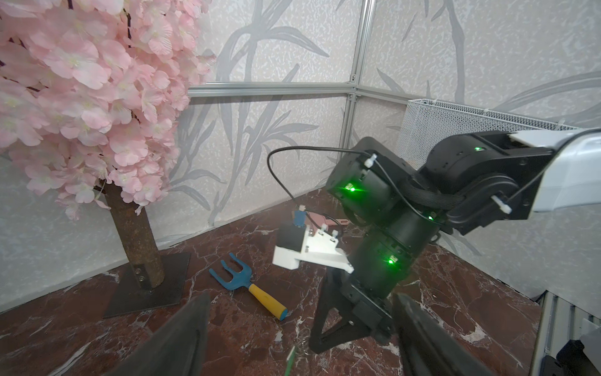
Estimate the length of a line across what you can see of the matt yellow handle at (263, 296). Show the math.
True size ≈ 10.2 cm
Edge pixels: (250, 285), (285, 316)
Apparent size = √((285 − 250)² + (316 − 285)²) = 47 px
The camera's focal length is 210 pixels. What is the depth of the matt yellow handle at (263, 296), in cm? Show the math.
Distance from the camera = focal length × true size / apparent size = 210 × 10.2 / 47 = 45.6 cm
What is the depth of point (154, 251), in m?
0.460
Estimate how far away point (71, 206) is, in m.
0.318
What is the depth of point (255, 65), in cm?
59.6
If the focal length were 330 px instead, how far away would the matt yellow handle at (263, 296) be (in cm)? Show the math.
Distance from the camera = focal length × true size / apparent size = 330 × 10.2 / 47 = 71.6 cm
